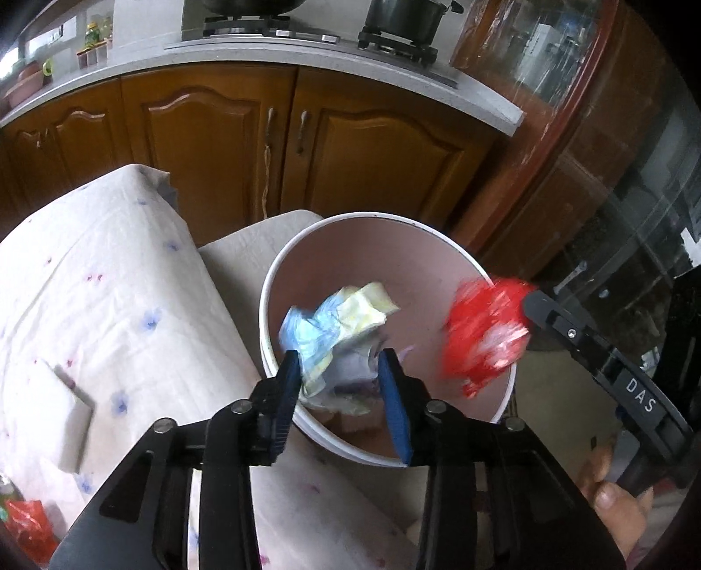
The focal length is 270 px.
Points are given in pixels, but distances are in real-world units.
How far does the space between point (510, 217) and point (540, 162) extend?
0.510ft

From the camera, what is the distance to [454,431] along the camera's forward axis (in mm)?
66

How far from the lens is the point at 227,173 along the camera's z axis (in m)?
0.603

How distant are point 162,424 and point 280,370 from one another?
5.1 cm

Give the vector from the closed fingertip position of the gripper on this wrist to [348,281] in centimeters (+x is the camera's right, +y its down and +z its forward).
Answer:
(1.2, -4.2, 16.4)

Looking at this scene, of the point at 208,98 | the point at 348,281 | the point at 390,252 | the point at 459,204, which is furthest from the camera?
the point at 459,204

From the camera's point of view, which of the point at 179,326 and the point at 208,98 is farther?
the point at 208,98

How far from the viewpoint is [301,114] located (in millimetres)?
486

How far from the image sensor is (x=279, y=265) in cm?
18.4

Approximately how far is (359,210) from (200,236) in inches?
20.38

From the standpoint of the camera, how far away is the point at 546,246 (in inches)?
21.85

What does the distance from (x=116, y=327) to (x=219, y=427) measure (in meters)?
0.147

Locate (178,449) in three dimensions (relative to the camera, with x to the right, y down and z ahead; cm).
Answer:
(-4.8, 4.9, 6.0)

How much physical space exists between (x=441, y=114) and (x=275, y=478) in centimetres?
63.1

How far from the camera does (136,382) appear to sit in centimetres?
13.3

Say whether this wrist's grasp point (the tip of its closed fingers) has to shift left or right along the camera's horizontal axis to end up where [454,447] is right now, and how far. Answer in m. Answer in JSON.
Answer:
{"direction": "right", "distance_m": 0.032}

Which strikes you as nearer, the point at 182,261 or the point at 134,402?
the point at 134,402

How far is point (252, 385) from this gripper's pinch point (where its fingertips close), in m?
0.072

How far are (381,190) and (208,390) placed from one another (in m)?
0.614

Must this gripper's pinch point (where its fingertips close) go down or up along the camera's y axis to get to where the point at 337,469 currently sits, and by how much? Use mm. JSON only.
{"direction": "down", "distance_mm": 95}

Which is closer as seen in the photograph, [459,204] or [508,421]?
[508,421]

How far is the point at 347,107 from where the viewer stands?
46.8cm

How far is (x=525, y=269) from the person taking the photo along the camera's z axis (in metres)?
0.638

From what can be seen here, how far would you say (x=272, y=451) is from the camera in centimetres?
6.8

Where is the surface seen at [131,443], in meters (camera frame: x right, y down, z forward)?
(-0.129, 0.097, 0.110)

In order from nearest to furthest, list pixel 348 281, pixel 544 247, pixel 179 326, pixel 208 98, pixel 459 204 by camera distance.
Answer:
pixel 179 326 → pixel 348 281 → pixel 208 98 → pixel 544 247 → pixel 459 204

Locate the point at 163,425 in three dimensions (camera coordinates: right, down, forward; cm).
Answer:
(-5.6, 4.4, 6.5)
